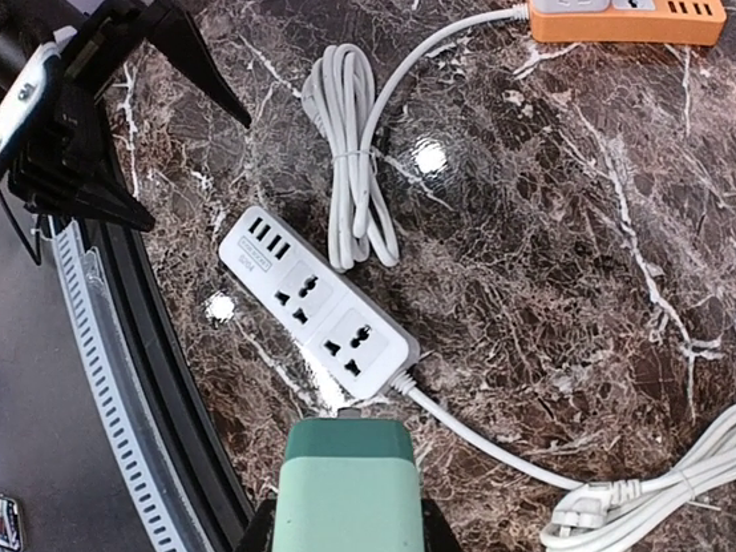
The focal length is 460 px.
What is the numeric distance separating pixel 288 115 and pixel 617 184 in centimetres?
26.0

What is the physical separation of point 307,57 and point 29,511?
59.6 cm

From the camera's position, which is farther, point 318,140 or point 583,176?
point 318,140

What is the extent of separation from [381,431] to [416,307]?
216 mm

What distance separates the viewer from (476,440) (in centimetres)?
27.2

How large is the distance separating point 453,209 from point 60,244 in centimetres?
42.3

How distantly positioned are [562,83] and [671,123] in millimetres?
86

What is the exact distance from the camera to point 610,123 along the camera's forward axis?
0.281 metres

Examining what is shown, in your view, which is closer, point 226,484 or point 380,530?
point 380,530

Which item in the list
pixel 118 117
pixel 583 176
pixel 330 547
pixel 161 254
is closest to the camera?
pixel 330 547

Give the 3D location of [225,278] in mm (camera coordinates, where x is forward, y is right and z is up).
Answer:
(354, -115, -2)

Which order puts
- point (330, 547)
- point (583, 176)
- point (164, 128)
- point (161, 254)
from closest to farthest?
point (330, 547) → point (583, 176) → point (161, 254) → point (164, 128)

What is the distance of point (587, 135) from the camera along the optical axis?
0.286 meters

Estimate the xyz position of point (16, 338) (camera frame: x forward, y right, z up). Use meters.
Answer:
(0.439, -0.430, -0.074)

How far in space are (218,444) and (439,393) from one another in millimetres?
181

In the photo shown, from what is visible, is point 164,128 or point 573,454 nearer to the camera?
point 573,454

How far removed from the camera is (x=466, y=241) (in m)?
0.301

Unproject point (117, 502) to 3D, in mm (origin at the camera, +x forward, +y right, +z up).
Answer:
(353, -238, -216)

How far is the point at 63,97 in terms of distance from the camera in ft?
0.419

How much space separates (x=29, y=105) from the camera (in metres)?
0.115

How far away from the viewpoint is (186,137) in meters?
0.396

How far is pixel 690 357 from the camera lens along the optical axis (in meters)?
0.242

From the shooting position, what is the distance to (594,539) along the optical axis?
0.205 m
